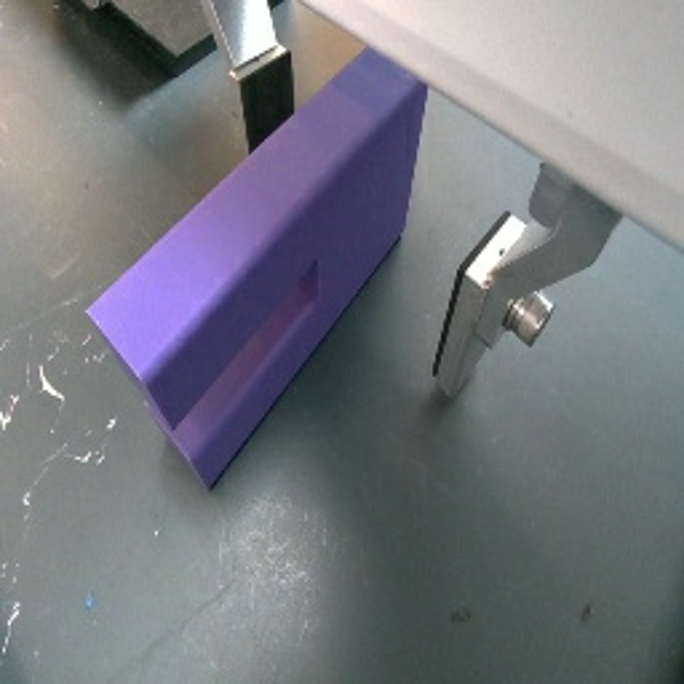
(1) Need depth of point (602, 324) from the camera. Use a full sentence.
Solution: From where the picture was taken, point (602, 324) is about 0.147m away.
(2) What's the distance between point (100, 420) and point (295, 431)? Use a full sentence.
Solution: A string stretched from point (100, 420) to point (295, 431) would measure 0.062m.
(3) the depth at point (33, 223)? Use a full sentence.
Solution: The camera depth at point (33, 223) is 0.163m.
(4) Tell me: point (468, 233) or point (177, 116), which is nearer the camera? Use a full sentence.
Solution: Of point (468, 233) and point (177, 116), nearest the camera position is point (468, 233).
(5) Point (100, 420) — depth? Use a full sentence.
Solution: The camera is separated from point (100, 420) by 0.130m.
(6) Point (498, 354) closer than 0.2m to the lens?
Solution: Yes.
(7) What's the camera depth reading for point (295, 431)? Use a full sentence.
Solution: From the viewpoint of this photo, point (295, 431) is 0.130m away.
